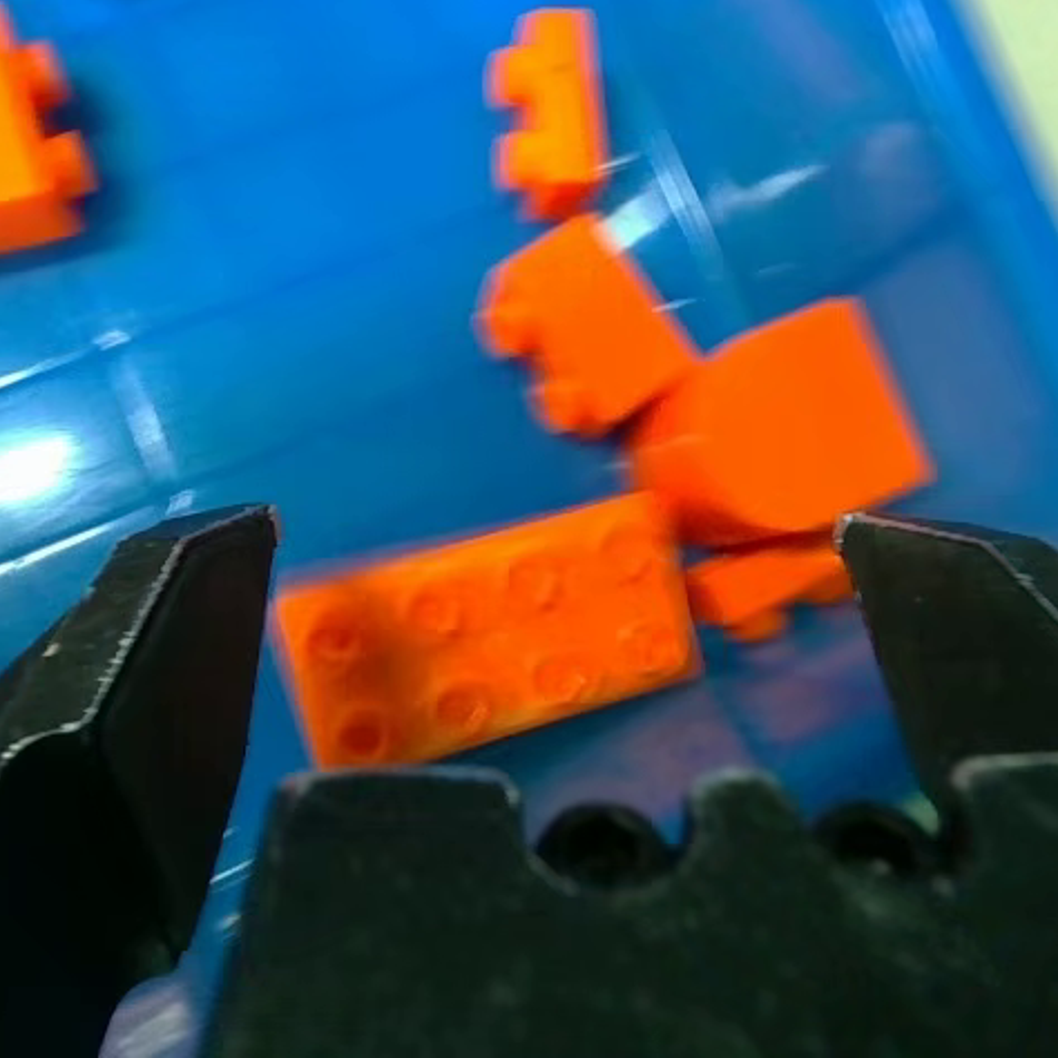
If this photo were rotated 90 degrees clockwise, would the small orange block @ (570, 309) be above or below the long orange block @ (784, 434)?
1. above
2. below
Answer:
1.
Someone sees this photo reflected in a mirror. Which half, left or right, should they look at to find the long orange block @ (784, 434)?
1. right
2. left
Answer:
2.
